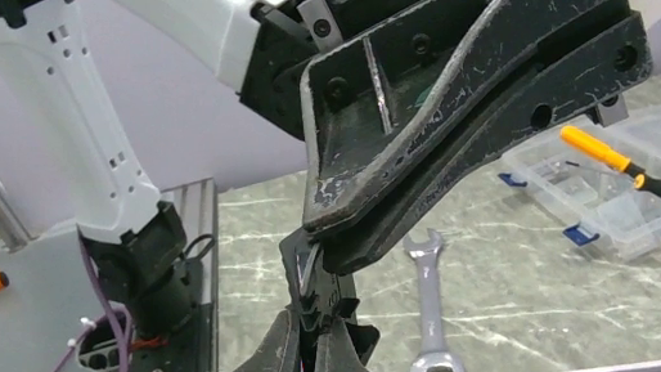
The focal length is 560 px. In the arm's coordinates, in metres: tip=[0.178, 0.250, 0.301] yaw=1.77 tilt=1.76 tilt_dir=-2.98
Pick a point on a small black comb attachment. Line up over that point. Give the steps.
Small black comb attachment: pixel (336, 303)
Where the gripper would land: below the picture
Offset right in the picture ≈ 0.008 m
Offset up in the picture ≈ -0.002 m
Picture right, in the arm's axes = (cos(yaw), sin(yaw)) = (cos(1.77), sin(1.77)) = (-0.198, 0.980)
Picture up, in the arm's axes = (-sin(yaw), cos(yaw)) = (-0.980, -0.198)
Move = offset right · picture right + offset up · picture up = 0.008 · (-0.198, 0.980) + (-0.002) · (-0.980, -0.198) = (0.000, 0.008) m
Target = tip + move = (0.178, 0.250) + (0.000, 0.008) = (0.178, 0.258) m
Distance to move = √(0.000² + 0.008²) = 0.008 m
Already lined up (within 0.02 m)? 0.008 < 0.02, so yes
